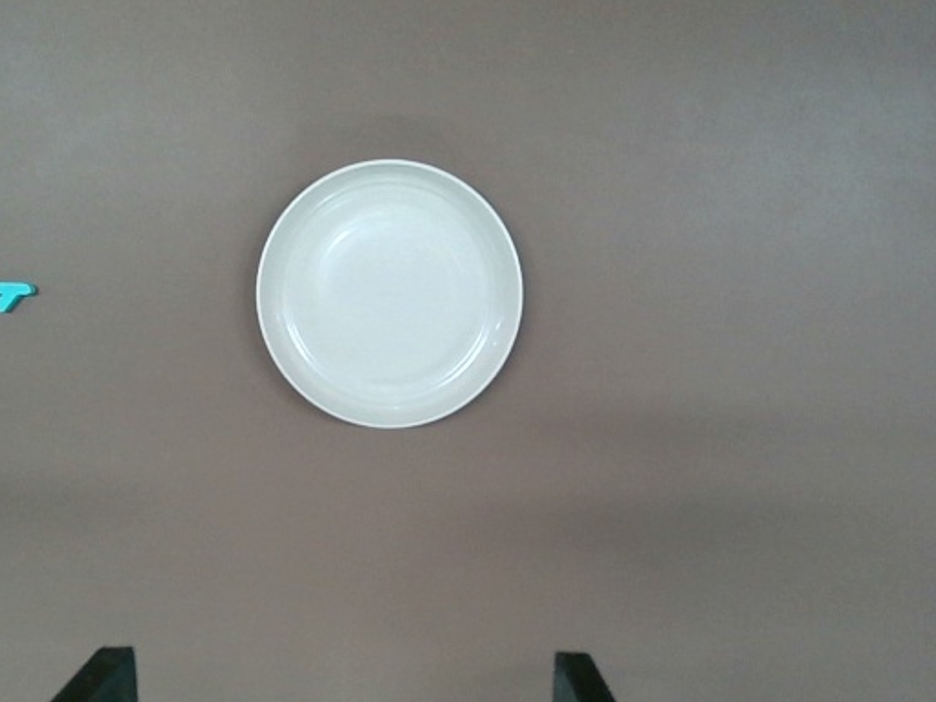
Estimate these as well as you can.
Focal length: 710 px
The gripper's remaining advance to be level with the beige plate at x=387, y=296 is 40 cm.
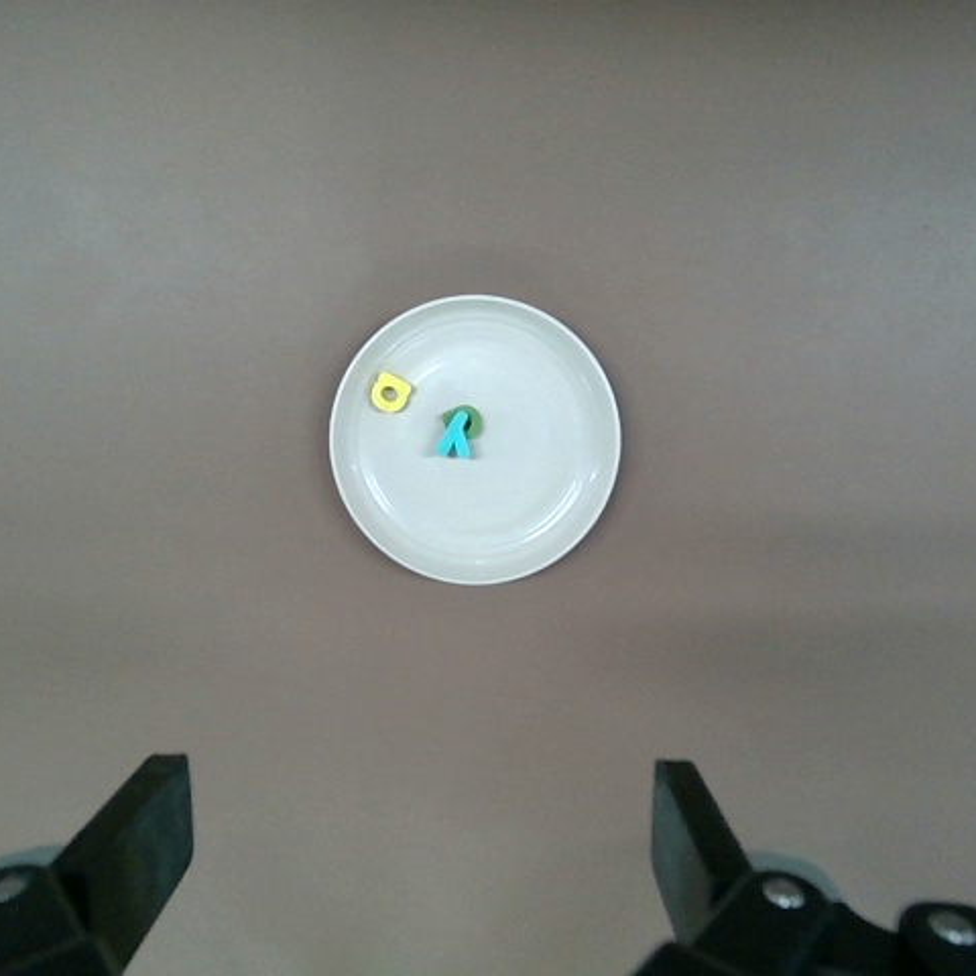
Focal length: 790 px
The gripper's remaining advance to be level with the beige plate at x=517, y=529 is 40 cm.
